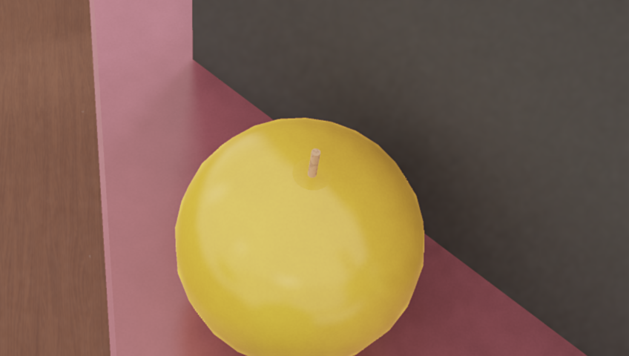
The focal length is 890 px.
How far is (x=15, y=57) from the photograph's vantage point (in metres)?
1.557

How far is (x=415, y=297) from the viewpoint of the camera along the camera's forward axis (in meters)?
0.312

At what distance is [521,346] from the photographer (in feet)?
1.001

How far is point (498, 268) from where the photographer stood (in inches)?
12.23

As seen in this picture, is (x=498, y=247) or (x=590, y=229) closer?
(x=590, y=229)

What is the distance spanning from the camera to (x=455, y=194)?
302 mm

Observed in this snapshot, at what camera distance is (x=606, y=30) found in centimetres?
22.1

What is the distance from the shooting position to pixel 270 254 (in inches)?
9.48

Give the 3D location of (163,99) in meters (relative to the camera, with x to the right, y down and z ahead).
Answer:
(-0.060, -0.031, 0.352)

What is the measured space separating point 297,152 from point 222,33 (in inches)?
4.06

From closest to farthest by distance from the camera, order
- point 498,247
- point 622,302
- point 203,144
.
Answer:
point 622,302 < point 498,247 < point 203,144

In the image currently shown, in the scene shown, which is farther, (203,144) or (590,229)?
(203,144)

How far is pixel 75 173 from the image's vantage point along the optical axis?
142.7cm

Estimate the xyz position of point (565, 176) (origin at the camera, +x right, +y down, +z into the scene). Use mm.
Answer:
(74, 0, 261)

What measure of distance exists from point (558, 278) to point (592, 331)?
0.022 m

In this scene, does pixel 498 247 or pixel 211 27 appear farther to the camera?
pixel 211 27

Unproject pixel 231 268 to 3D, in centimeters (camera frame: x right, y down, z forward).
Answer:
(-2.3, 2.5, 24.5)

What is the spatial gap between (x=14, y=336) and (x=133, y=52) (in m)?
0.993

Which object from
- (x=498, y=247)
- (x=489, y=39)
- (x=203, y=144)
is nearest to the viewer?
(x=489, y=39)

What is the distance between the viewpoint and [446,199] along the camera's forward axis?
307 millimetres

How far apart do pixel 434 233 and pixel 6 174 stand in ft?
3.974

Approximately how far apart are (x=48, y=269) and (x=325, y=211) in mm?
1155

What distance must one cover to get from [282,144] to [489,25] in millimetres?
67
